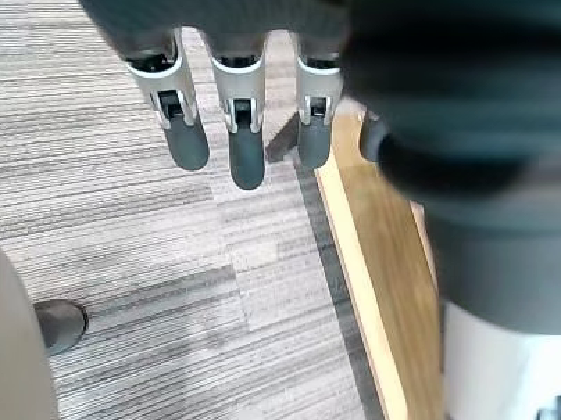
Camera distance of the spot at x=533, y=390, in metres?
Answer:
around 0.064 m
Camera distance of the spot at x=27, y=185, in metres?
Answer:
around 0.506 m
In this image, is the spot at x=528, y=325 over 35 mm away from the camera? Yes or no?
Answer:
yes
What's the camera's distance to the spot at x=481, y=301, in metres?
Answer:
around 0.063 m
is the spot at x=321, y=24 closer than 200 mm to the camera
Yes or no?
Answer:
yes
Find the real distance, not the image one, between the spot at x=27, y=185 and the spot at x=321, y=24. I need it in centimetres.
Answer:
around 53.6 cm
